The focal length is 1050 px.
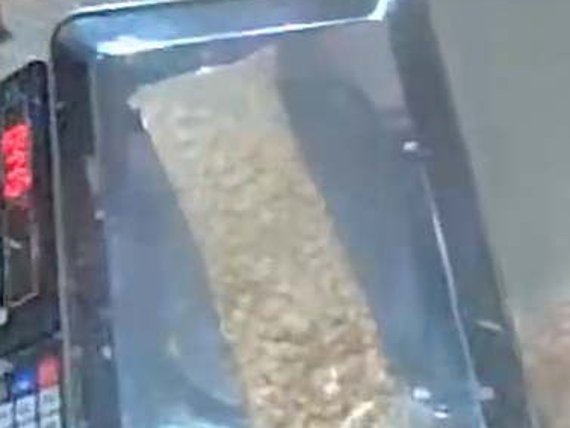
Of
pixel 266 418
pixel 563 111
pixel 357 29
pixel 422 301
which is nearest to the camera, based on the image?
pixel 266 418

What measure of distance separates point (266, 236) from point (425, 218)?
0.112m

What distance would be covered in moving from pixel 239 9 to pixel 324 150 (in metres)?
0.119

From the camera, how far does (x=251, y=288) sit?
1.859ft

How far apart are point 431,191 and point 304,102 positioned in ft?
0.326

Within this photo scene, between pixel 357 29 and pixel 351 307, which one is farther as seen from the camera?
pixel 357 29

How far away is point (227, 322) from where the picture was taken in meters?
0.569

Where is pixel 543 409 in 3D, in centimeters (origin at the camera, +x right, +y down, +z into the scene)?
(15.5, 11.8, 64.5)

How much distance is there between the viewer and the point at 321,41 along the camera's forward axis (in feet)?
2.252

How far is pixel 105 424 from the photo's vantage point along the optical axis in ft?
1.829

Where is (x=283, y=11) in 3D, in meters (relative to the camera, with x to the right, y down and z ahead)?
(-0.001, -0.133, 0.699)

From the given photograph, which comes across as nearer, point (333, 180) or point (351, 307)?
point (351, 307)

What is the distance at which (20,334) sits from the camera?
0.642 m

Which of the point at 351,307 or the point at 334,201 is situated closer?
the point at 351,307

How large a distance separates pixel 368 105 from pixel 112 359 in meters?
0.227

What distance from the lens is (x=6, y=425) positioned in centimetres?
61.6

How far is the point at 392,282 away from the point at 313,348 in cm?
8.3

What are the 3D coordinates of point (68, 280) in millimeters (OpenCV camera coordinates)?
(-123, 38, 593)

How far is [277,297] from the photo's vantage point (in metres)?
0.560

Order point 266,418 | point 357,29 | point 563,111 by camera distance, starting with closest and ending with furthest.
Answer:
point 266,418 < point 357,29 < point 563,111

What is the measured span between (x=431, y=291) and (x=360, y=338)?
7.4 cm

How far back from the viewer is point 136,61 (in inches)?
26.66

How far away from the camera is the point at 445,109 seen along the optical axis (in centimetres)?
66.2
